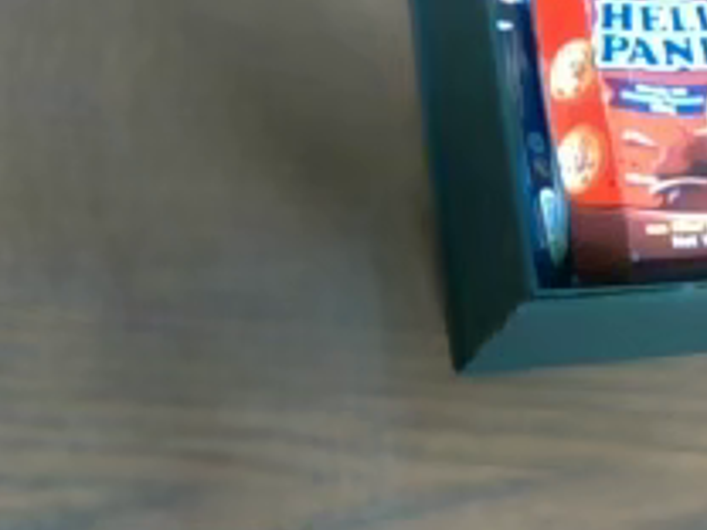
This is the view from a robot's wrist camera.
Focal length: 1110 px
The image puts the surface at <42, 470> at a depth of 33.1cm.
The image puts the surface at <450, 232> at a depth of 34.7cm.
The image puts the surface at <426, 338> at a depth of 35.4cm.
